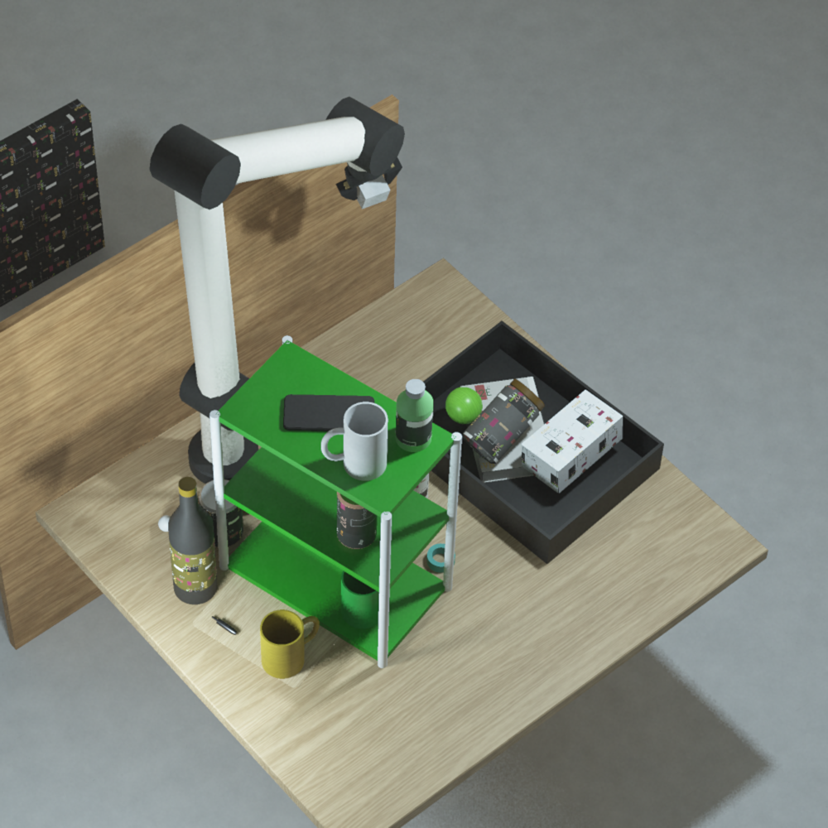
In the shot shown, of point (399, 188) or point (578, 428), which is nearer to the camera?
point (578, 428)

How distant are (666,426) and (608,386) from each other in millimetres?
159

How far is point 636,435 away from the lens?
4584mm

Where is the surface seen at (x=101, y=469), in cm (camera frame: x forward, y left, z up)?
(486.5, 59.7, -10.5)

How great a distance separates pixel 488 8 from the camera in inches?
246.00

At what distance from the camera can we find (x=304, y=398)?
412.0cm

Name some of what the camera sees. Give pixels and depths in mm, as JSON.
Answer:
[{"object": "block", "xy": [373, 192], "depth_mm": 4502}]

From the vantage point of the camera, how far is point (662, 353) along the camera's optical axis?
18.333ft

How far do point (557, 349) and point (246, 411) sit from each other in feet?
5.23

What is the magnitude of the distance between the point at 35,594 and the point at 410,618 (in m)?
0.96

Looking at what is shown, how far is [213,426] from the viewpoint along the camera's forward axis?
4119 millimetres

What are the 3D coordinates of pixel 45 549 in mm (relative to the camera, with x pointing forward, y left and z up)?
(4913, 712, -261)

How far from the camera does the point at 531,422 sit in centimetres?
452.3

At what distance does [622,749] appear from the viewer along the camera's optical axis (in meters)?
4.97

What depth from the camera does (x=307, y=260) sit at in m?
4.88

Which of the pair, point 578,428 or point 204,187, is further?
point 578,428

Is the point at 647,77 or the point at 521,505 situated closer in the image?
the point at 521,505

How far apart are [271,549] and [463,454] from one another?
0.41 metres
